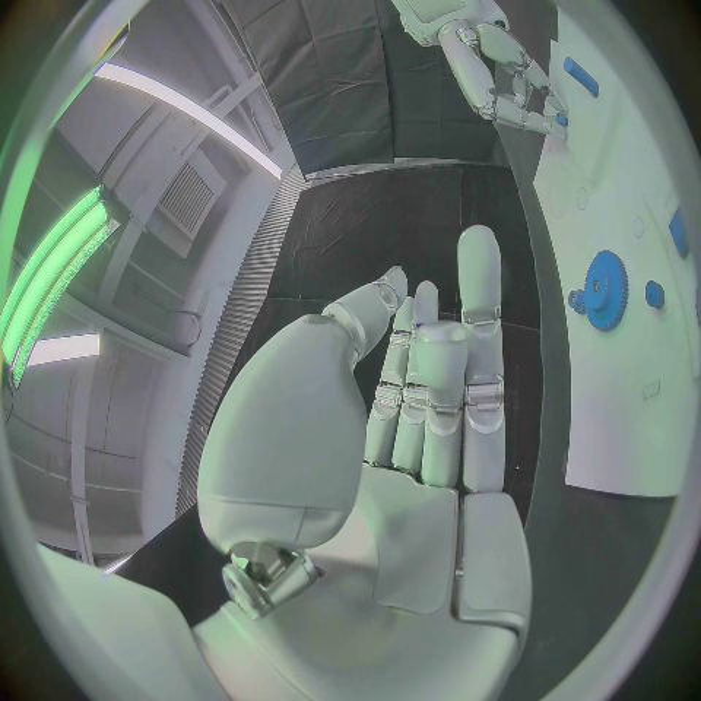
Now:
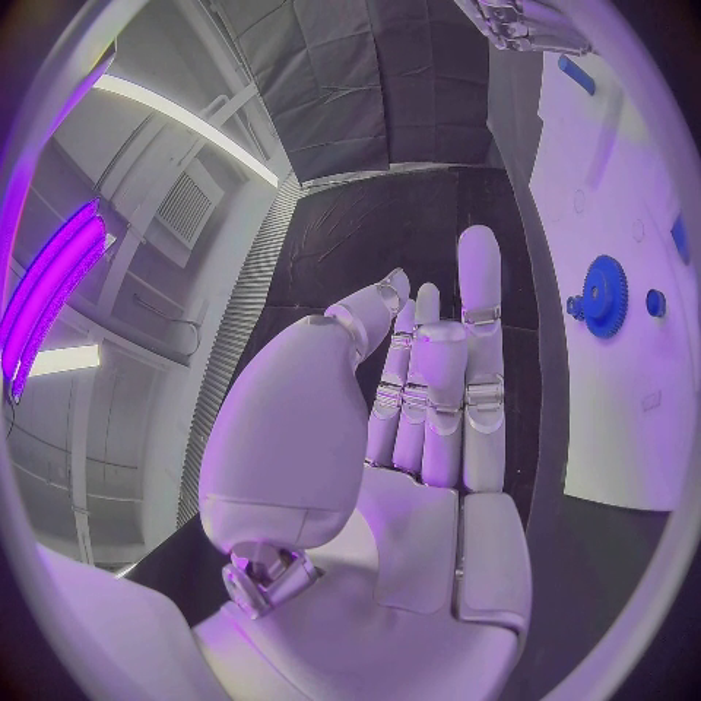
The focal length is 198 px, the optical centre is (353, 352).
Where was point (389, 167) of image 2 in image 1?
[393, 161]
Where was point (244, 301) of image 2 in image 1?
[246, 292]
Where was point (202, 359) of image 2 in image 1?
[202, 350]
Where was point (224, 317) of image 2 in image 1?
[225, 308]
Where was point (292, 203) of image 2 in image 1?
[295, 195]
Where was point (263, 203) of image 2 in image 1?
[266, 195]
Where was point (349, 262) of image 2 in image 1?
[352, 255]
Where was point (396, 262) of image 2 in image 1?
[397, 257]
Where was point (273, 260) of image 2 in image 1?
[276, 252]
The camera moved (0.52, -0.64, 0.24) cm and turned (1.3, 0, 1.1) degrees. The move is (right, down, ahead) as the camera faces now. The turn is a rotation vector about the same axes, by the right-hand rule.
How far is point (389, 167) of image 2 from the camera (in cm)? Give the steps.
In image 1: (393, 161)
Lens distortion: too large to triangulate
Depth by eye ~ 97.5 cm
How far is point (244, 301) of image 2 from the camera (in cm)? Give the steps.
In image 1: (246, 292)
Lens distortion: too large to triangulate
Depth by eye ~ 122.0 cm
